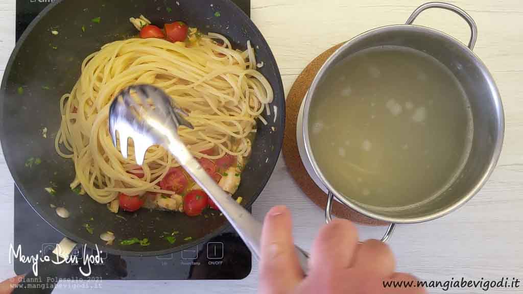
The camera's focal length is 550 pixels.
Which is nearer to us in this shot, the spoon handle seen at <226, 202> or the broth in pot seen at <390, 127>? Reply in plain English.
Of the two, the spoon handle seen at <226, 202> and the broth in pot seen at <390, 127>, the one nearest the camera is the spoon handle.
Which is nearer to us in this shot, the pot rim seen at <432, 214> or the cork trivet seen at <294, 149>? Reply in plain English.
Of the two, the pot rim seen at <432, 214> and the cork trivet seen at <294, 149>, the one nearest the camera is the pot rim.
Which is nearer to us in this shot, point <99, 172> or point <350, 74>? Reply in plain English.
Of the two, point <99, 172> and point <350, 74>, the one nearest the camera is point <350, 74>.
